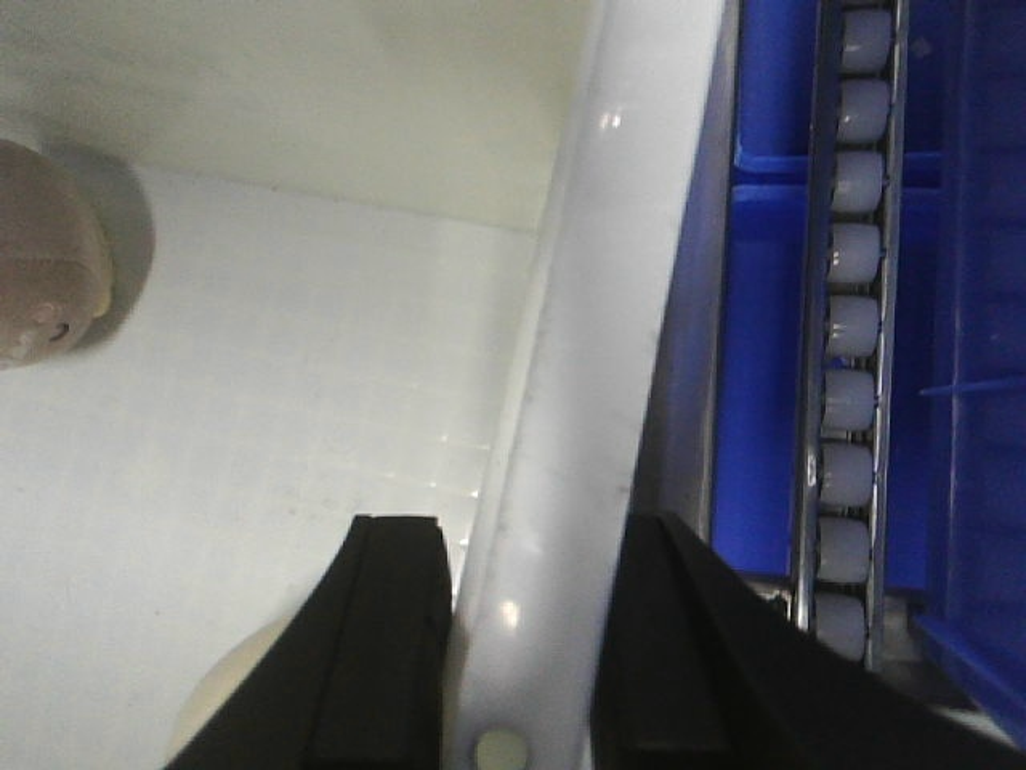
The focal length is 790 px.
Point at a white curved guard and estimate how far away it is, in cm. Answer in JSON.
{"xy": [539, 570], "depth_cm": 9.4}
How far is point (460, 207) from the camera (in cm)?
31.6
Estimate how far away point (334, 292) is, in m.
0.342
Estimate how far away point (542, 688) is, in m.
0.089
